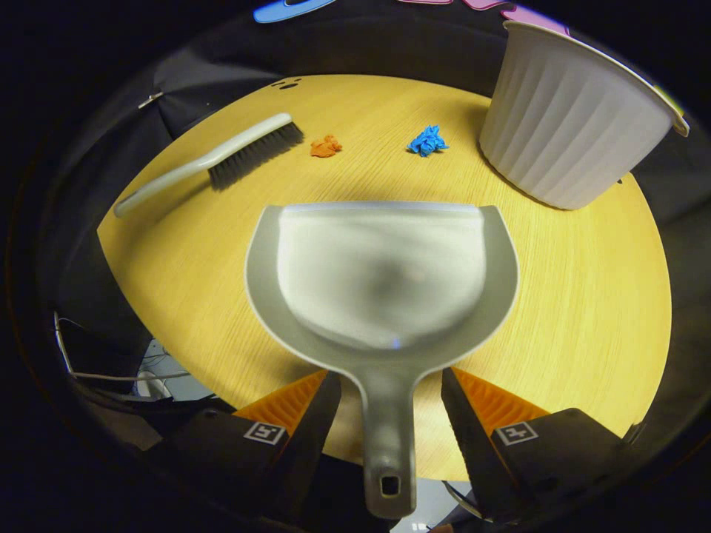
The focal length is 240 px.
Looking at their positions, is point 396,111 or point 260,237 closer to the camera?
point 260,237

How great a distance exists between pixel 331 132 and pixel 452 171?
0.177 meters

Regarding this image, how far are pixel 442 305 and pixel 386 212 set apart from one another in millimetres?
99

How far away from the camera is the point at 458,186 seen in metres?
0.225

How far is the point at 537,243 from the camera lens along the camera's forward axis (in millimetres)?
188

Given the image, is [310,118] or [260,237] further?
[310,118]

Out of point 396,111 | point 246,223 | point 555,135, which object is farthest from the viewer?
point 396,111

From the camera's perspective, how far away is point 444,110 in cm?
29.9

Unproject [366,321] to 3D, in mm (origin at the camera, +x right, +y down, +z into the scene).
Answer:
(8, 47, 172)

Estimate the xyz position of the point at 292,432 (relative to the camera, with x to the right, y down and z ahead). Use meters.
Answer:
(-0.030, 0.077, 0.073)

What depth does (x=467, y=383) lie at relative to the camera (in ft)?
0.358

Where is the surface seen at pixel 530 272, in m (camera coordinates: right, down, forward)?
(0.162, 0.006, 0.176)

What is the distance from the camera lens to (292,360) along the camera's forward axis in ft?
0.559

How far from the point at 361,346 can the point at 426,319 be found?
0.054 meters

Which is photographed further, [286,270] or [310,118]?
[310,118]

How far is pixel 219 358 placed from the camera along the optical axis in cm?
17.4

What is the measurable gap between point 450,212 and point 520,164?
113mm

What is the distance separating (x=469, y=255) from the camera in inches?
7.10

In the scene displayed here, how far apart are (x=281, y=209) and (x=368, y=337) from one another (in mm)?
148

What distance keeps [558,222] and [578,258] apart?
0.054 m

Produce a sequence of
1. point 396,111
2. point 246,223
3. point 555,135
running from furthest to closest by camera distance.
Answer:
point 396,111
point 246,223
point 555,135

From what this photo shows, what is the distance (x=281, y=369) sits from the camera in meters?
0.168

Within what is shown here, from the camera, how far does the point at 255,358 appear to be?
173 mm
